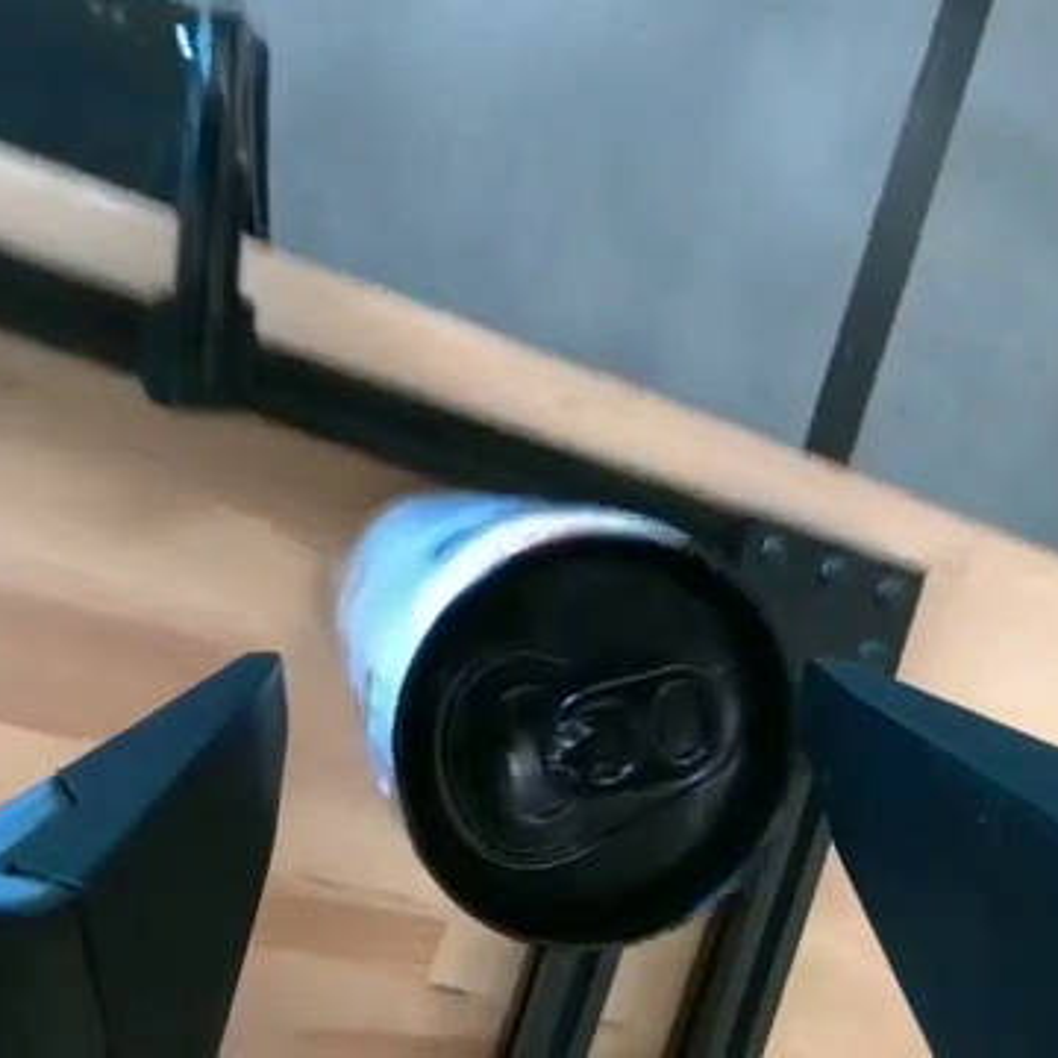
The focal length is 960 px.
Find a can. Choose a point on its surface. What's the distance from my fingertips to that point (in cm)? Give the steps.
Where the fingertips would meet: pixel (570, 696), depth ≈ 10.9 cm
Can: pixel (565, 662), depth ≈ 11.7 cm
Ahead = object depth - fingertip depth = 11.7 - 10.9 = 0.8 cm
Right of the fingertips ≈ 0.0 cm
Down from the fingertips ≈ -0.3 cm
Total distance = sqrt(ahead^2 + right^2 + down^2) = sqrt(0.8^2 + 0.0^2 + (-0.3)^2) = 0.9 cm
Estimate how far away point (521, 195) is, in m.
1.136
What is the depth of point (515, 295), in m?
1.141
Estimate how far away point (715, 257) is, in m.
1.189
